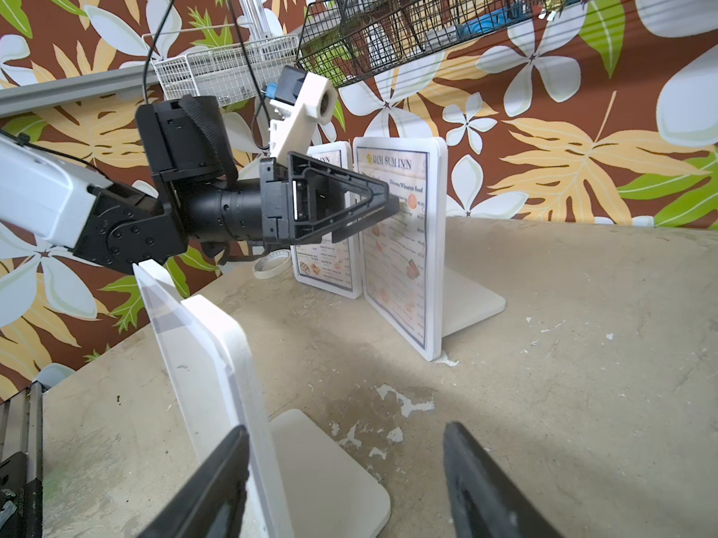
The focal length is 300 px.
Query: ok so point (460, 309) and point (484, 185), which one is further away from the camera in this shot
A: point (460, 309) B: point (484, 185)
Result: B
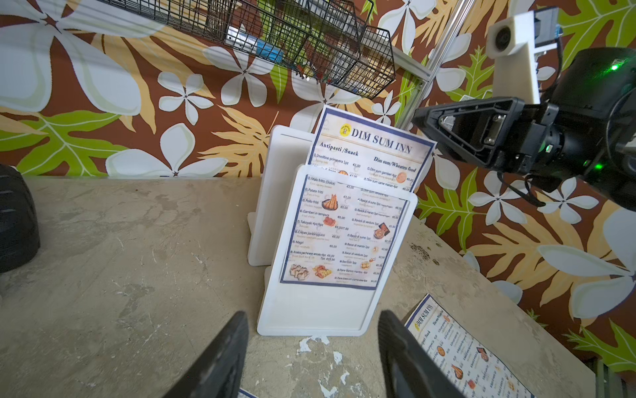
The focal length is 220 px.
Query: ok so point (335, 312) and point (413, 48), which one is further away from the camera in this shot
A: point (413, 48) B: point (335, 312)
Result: A
